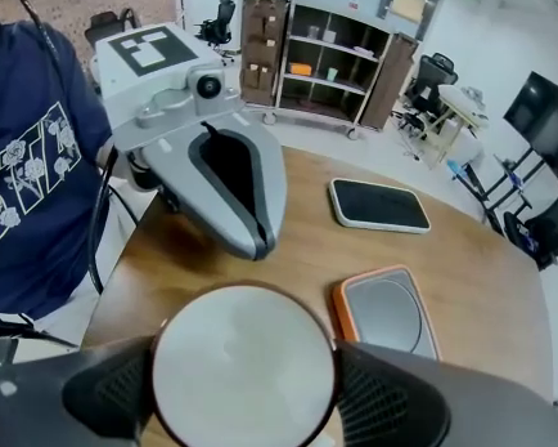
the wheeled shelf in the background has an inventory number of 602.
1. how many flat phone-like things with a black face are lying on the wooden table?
just one
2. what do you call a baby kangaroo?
a joey
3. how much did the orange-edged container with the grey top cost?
i can't tell its price from a photo.
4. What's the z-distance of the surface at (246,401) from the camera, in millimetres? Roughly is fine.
53mm.
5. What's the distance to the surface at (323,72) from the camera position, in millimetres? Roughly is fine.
1619mm.
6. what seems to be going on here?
a gripper is holding a round white-topped object over a table, with another gripper close by.
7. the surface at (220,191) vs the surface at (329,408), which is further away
The surface at (220,191).
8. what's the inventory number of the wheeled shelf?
it's 602
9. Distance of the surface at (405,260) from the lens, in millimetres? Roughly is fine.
228mm.
